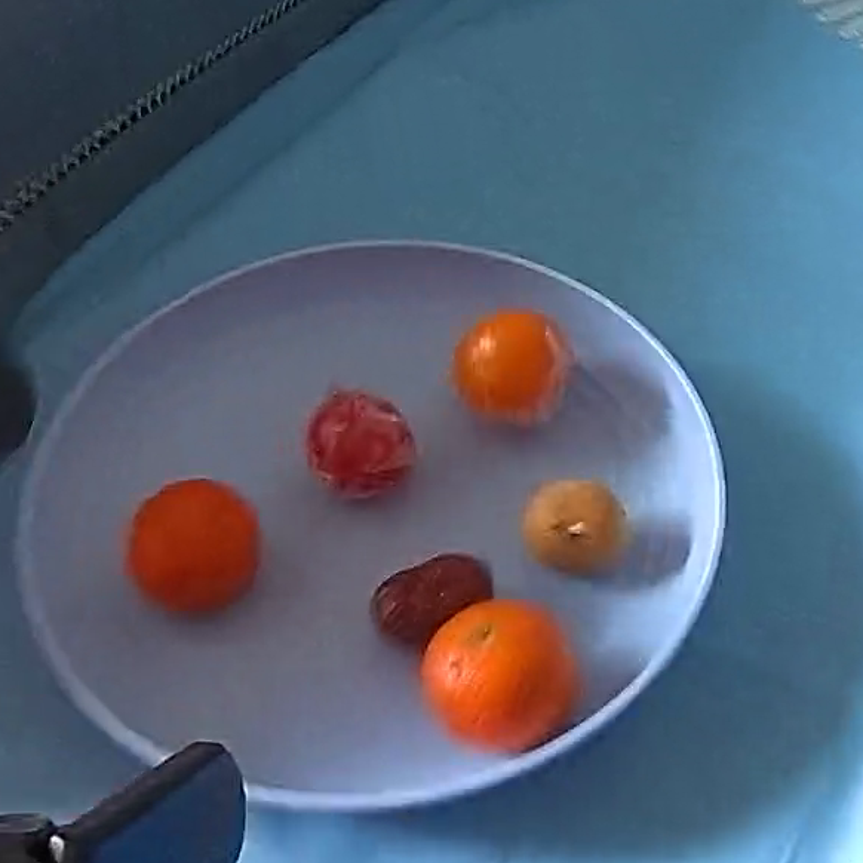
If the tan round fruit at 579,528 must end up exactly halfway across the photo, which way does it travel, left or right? Left.
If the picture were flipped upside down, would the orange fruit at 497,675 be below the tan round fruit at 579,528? No.
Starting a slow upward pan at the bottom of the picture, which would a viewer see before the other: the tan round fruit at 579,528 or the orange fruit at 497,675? The orange fruit.
